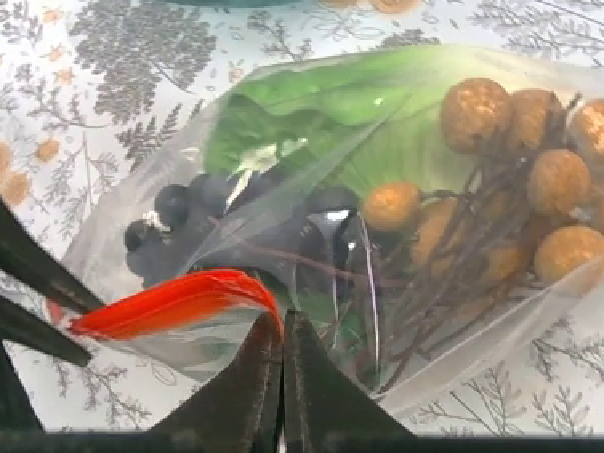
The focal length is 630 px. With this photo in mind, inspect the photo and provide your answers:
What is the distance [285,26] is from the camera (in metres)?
0.433

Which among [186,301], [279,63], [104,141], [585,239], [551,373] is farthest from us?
[104,141]

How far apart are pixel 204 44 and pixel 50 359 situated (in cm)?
24.2

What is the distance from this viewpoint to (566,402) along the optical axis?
285mm

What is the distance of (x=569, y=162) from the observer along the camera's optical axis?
9.24 inches

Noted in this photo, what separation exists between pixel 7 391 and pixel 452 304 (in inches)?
12.11

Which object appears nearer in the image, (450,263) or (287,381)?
(287,381)

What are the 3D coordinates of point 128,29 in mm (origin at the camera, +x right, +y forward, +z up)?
(-135, 493, 154)

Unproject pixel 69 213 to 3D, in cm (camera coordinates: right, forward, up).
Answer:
(-16.4, 44.1, 0.9)

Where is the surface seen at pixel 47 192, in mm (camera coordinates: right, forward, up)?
(-186, 457, 25)

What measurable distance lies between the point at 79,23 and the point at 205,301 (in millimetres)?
436

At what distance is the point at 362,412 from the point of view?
0.087 meters

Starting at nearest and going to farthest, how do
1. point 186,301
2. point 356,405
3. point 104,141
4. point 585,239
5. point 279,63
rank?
1. point 356,405
2. point 186,301
3. point 585,239
4. point 279,63
5. point 104,141

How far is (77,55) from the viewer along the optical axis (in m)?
0.504

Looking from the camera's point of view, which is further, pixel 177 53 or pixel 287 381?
pixel 177 53

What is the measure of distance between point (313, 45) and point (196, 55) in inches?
3.57

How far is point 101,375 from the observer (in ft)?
1.247

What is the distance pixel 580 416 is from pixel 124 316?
21.2cm

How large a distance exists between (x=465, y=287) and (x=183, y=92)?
276 millimetres

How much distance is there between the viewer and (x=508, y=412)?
0.292m

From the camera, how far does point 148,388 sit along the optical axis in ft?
1.197

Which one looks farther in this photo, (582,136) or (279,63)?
(279,63)

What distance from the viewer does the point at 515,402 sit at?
292 millimetres
